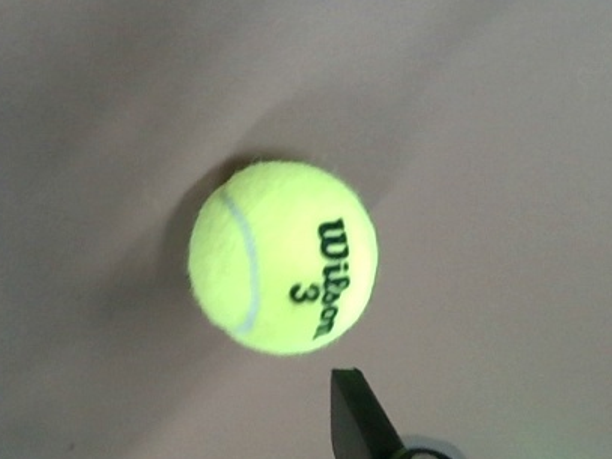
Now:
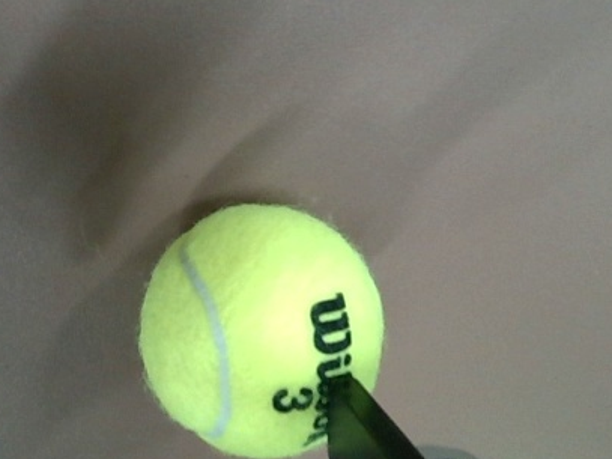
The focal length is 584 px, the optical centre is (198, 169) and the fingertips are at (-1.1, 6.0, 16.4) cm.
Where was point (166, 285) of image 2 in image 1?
[210, 215]
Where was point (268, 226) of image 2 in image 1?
[287, 172]
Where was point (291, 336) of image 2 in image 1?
[303, 246]
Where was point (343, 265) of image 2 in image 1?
[343, 200]
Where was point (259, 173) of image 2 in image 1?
[279, 137]
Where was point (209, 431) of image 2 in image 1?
[242, 323]
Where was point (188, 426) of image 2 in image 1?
[225, 325]
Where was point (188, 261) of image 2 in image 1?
[227, 196]
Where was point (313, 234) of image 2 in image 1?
[321, 177]
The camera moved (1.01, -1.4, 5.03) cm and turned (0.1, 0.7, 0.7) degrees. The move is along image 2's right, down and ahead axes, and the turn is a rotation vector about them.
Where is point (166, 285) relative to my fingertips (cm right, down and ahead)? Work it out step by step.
In image 1: (210, 215)
Lens distortion: small
With the camera's turn undone = (210, 215) rotated by (-0.1, -0.7, -0.7) degrees = (203, 216)
Disparity in y = 216 − 285 = -69 px
Pixels from centre = 216 − 169 = 47 px
Depth = (focal length × move down − pixels from centre × move ahead) / disparity = (584 × (-1.4) − 47 × 5.03) / (-69) = (-817.6 − 236.41) / (-69) = -1054.01 / (-69) = 15.3 cm
Right of the camera = (x − centre x) × depth / focal length = (166 − 198) × 15.3 / 584 = -0.8 cm
Down from the camera = (y − centre y) × depth / focal length = (285 − 169) × 15.3 / 584 = 3.0 cm
From the fingertips = (right, down, depth) − fingertips = (-0.8, 3.0, 15.3) − (-1.1, 6.0, 16.4) = (0.3, -3.0, -1.1) cm
Between the fingers? no
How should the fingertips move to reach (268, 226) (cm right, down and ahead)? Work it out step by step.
In image 1: (287, 172)
Lens distortion: small
With the camera's turn undone = (287, 172) rotated by (-0.1, -0.7, -0.7) degrees = (280, 172)
Disparity in y = 172 − 226 = -54 px
Pixels from centre = 172 − 169 = 3 px
Depth = (focal length × move down − pixels from centre × move ahead) / disparity = (584 × (-1.4) − 3 × 5.03) / (-54) = (-817.6 − 15.09) / (-54) = -832.69 / (-54) = 15.4 cm
Right of the camera = (x − centre x) × depth / focal length = (268 − 198) × 15.4 / 584 = 1.8 cm
Down from the camera = (y − centre y) × depth / focal length = (226 − 169) × 15.4 / 584 = 1.5 cm
From the fingertips = (right, down, depth) − fingertips = (1.8, 1.5, 15.4) − (-1.1, 6.0, 16.4) = (2.9, -4.5, -1.0) cm
Between the fingers? no
